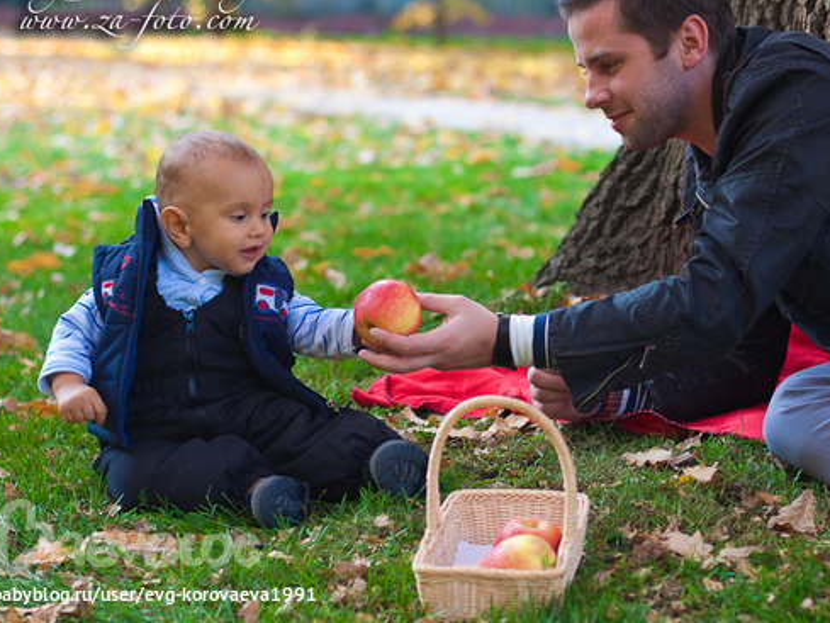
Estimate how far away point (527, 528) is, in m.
2.346
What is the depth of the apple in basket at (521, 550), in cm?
221.5
